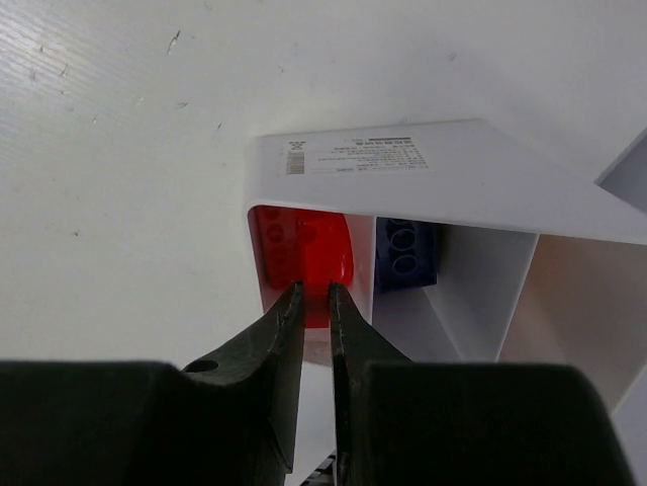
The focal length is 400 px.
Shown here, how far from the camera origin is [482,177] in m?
0.164

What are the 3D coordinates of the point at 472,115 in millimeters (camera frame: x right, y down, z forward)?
(81, -71, 226)

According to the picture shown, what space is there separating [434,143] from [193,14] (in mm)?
126

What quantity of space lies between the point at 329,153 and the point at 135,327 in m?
0.185

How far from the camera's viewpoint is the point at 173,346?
0.286m

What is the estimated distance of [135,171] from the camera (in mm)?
209

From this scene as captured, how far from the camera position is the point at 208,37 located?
18.0cm

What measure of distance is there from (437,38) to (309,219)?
0.112 m

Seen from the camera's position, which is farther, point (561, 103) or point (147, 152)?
point (561, 103)

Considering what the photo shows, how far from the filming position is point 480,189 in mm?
154

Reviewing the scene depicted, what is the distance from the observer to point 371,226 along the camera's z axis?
14.7 cm

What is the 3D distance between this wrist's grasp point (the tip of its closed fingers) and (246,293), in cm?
13.2

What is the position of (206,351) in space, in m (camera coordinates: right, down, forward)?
(-0.093, 0.082, 0.294)

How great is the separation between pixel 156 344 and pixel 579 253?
268 mm

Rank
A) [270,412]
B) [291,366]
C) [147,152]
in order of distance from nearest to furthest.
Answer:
[270,412]
[291,366]
[147,152]

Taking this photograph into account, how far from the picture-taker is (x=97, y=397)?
0.032 metres

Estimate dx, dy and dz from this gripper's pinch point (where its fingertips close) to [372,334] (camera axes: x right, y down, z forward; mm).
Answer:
(15, 4, -56)

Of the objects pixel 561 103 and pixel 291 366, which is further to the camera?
pixel 561 103

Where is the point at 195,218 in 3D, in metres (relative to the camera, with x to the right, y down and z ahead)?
(-0.079, -0.013, 0.231)

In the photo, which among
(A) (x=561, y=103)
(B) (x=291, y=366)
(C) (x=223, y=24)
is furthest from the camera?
(A) (x=561, y=103)

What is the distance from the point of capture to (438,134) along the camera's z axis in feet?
0.688

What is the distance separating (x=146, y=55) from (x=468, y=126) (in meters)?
0.167

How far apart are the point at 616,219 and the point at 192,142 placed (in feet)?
0.620

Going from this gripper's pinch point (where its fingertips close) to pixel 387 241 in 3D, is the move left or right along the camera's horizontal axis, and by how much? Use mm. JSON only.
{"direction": "right", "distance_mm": 32}

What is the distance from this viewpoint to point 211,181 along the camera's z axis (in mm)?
220

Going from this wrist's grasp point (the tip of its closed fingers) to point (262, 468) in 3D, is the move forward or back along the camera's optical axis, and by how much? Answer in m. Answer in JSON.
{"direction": "back", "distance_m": 0.078}
